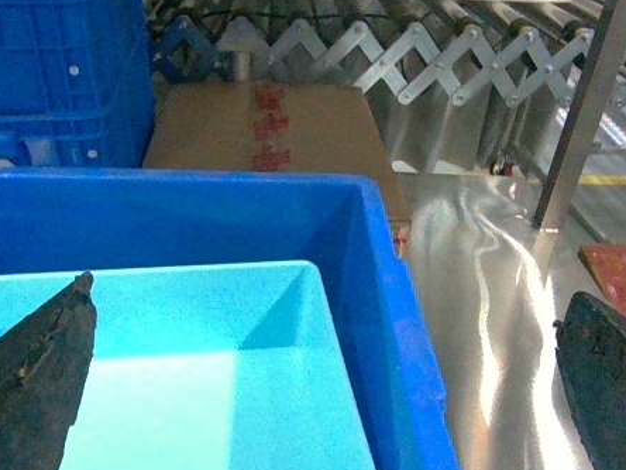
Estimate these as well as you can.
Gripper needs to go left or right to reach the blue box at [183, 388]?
left
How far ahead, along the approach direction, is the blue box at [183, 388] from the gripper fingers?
25.7 centimetres
